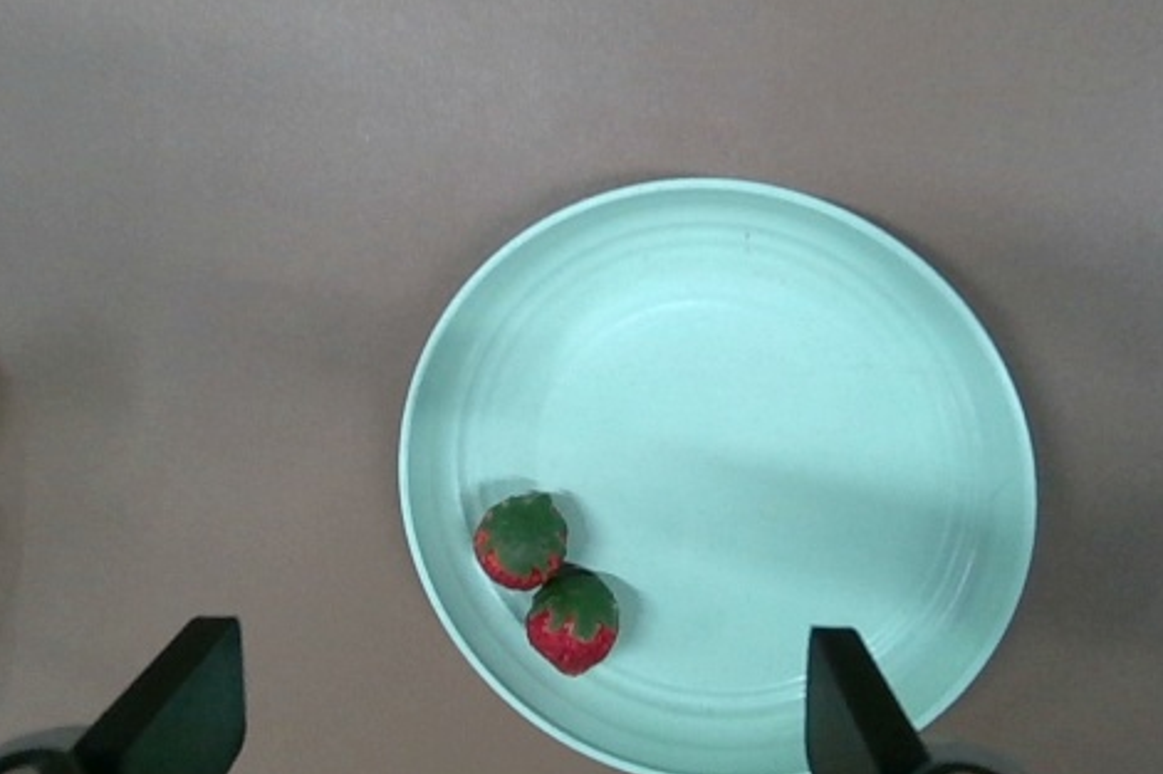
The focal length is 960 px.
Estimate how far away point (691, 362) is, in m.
0.315
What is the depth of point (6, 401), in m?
0.384
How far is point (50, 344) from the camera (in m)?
0.375
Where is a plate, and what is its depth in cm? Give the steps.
Pixel: (778, 406)
Edge pixels: (437, 611), (997, 348)
Size in the image = √((997 - 437)² + (611 - 348)²) = 619 px
Actual size ≈ 19.8 cm
Distance from the camera = focal length · actual size / size in the image = 960 · 19.8 / 619 = 30.7 cm
